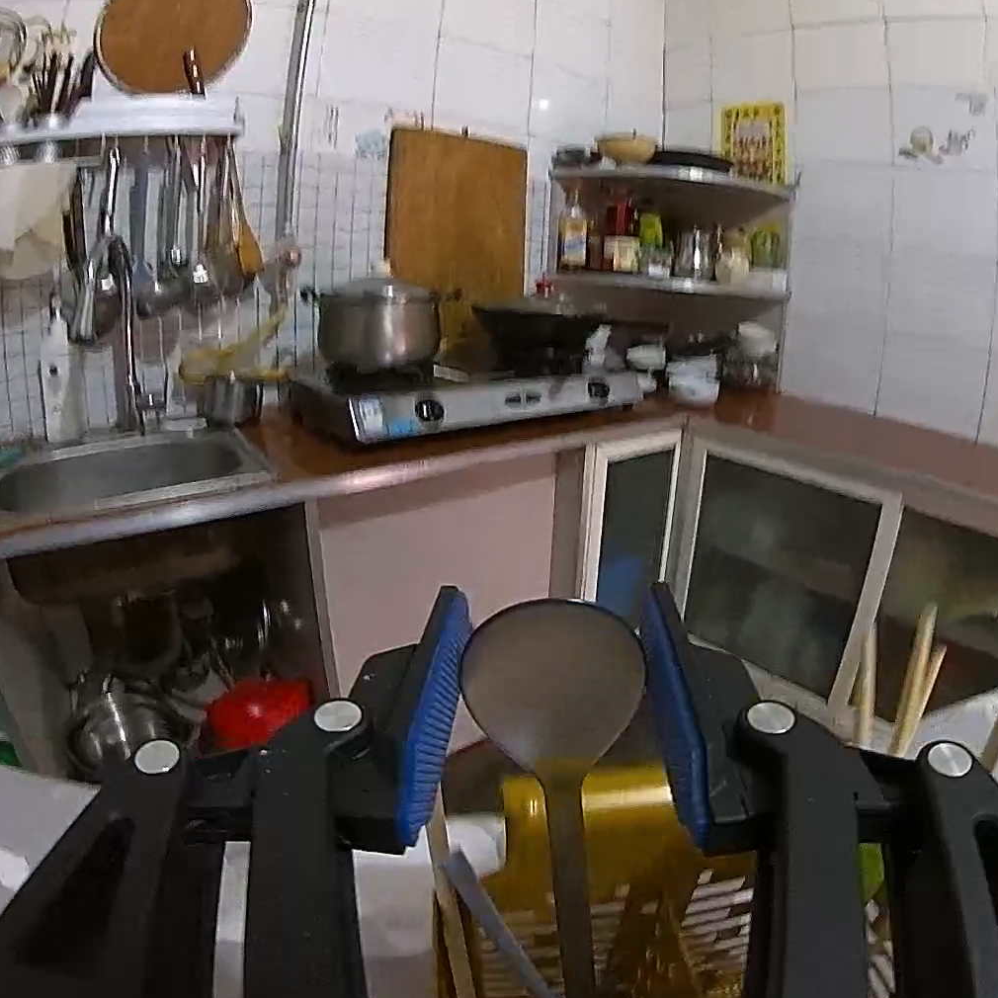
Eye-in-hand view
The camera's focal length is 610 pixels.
(1) Let me know whether the pot at pixel x=373, y=325 exceeds 9 cm in width.
Solution: yes
(2) In terms of depth, which comes first from the camera: the grey metal spoon at pixel x=553, y=673 or the stove?
Solution: the grey metal spoon
